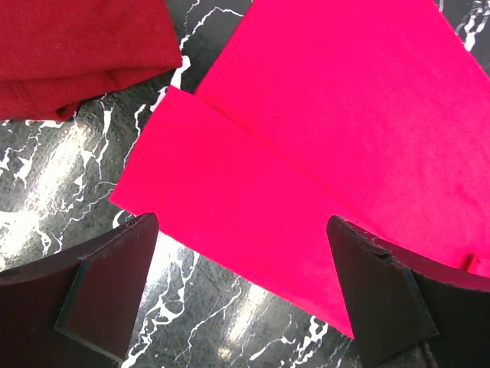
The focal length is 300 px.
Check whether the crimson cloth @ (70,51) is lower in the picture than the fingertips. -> no
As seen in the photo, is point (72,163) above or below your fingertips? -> above
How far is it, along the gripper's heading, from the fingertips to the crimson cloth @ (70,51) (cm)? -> 10.8 cm
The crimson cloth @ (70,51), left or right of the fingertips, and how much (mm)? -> left by 113 mm
